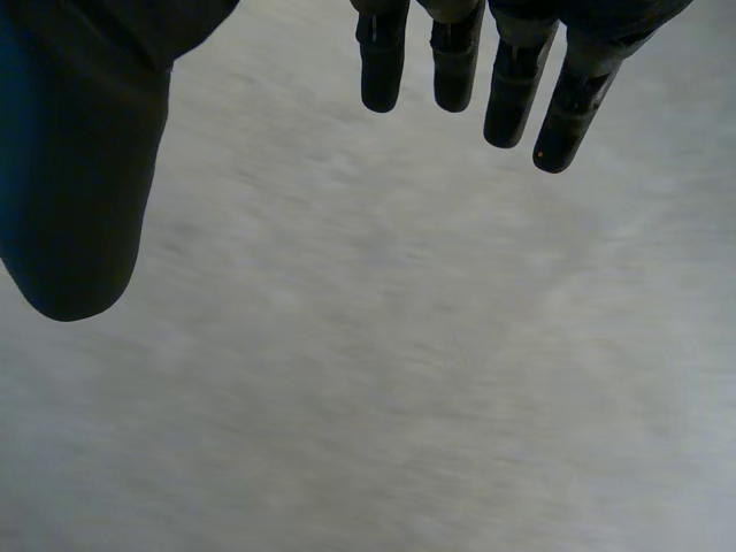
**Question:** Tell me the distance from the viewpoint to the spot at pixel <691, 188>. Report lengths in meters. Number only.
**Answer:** 0.913

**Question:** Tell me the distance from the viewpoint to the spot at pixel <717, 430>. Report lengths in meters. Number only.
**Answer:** 0.966

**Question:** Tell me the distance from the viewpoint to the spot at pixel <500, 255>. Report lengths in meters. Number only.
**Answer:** 0.774

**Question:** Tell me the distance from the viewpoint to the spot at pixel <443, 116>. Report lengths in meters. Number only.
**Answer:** 0.730

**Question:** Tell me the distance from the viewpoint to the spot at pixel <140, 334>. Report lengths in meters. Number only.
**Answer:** 0.603

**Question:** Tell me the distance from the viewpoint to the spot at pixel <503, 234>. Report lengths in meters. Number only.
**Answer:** 0.774

